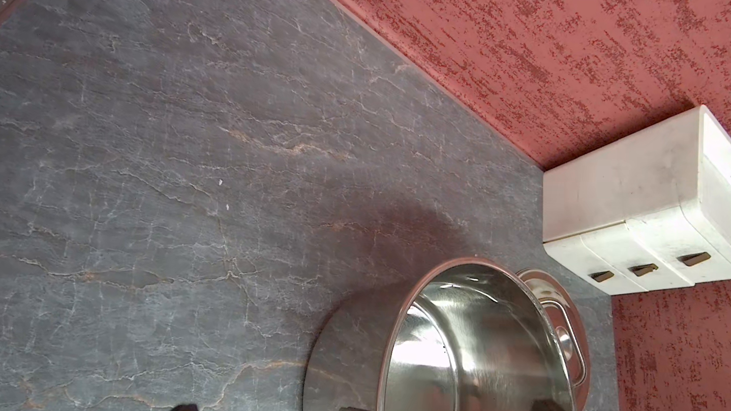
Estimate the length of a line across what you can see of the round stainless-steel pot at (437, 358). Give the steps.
Physical size ≈ 29.5 cm
Edge pixels: (304, 394), (572, 394)
Size in the image = 572 - 304 = 268 px
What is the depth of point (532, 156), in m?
0.789
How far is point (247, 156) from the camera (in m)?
0.425
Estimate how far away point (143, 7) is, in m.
0.404
